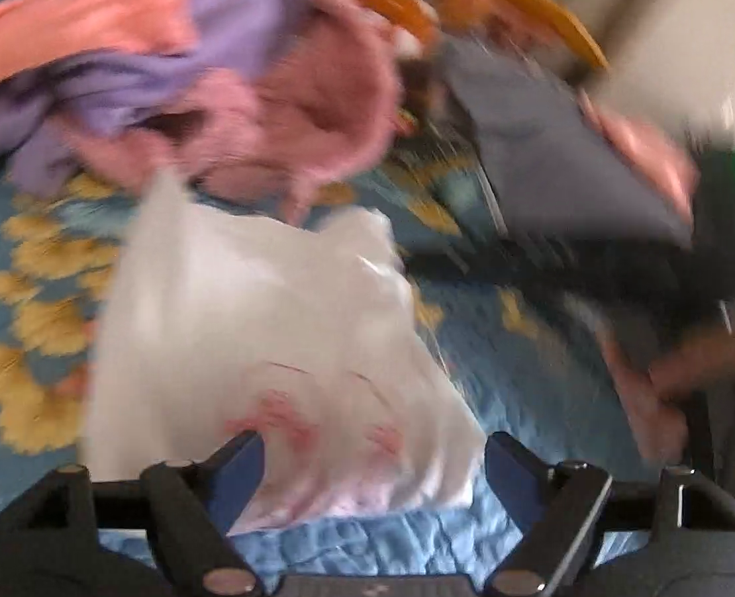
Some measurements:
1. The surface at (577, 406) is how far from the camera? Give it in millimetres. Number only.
403
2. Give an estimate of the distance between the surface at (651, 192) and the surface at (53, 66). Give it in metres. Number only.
0.579
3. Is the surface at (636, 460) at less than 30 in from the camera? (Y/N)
Y
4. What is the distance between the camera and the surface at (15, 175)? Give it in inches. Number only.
10.7
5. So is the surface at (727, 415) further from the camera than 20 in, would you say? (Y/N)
N
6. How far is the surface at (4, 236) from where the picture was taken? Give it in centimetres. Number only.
24.9
